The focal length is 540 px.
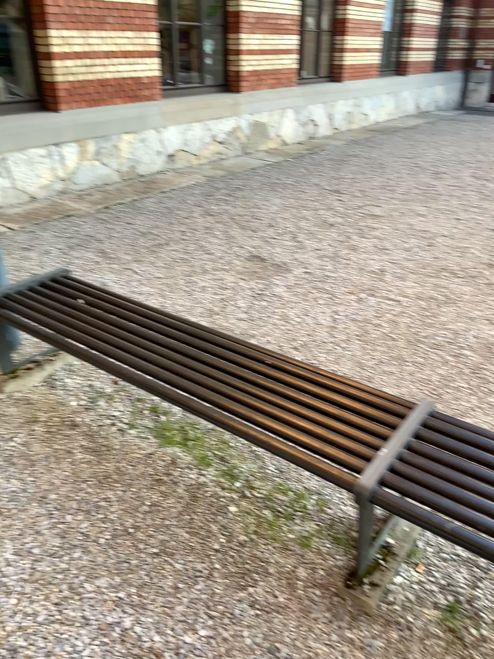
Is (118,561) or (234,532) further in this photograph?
(234,532)

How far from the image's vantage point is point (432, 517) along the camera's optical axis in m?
1.43

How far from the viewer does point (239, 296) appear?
3.90 meters

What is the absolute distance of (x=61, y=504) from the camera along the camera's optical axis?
6.88 ft

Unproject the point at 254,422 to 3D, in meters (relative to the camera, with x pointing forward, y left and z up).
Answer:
(1.79, -0.03, -0.33)

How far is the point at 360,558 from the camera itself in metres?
1.79

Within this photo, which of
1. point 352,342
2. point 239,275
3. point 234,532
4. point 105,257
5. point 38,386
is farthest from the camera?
point 105,257

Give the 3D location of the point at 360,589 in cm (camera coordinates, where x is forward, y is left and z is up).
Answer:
(175, -37, -86)

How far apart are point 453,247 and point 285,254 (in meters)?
1.52

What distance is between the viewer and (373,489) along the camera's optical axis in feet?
5.04

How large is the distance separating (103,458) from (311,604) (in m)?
1.07

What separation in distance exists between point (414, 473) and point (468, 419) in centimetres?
117

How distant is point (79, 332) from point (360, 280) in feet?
7.99

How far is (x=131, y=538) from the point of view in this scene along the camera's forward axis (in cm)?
196

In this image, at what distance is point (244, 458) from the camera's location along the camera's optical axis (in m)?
2.35

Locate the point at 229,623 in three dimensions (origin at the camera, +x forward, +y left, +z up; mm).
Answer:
(1674, 52, -924)

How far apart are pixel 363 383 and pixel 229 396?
39.4 inches

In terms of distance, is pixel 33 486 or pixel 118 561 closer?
pixel 118 561

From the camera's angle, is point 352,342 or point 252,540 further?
point 352,342

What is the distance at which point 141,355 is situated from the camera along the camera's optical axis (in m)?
2.16

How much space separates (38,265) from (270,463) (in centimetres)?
290

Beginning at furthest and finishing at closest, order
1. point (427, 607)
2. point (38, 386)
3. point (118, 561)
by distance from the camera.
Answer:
point (38, 386) > point (118, 561) > point (427, 607)

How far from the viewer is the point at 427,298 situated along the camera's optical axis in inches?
152
